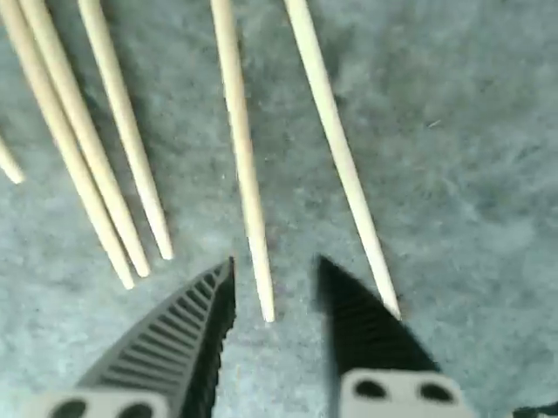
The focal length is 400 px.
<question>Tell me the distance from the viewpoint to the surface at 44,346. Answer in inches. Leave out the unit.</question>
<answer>7.1</answer>
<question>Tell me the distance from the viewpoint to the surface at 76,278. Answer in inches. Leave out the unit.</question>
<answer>6.2</answer>
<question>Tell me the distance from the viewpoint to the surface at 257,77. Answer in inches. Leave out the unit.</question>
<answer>4.5</answer>
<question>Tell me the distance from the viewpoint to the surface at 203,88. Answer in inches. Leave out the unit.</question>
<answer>4.6</answer>
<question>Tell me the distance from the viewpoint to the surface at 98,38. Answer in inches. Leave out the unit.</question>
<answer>4.2</answer>
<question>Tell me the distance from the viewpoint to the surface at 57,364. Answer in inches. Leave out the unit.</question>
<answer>7.3</answer>
